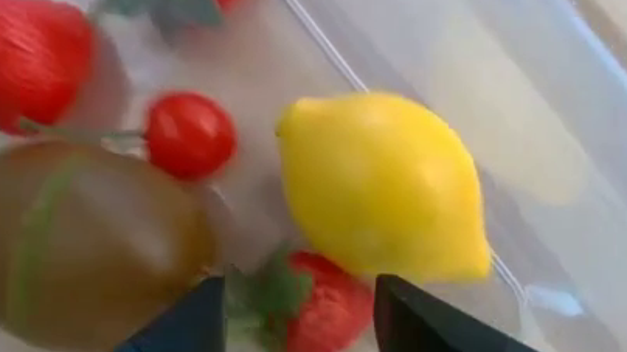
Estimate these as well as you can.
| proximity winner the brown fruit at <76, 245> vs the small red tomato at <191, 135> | brown fruit |
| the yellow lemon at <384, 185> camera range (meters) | 0.112 |
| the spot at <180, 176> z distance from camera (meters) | 0.134 |
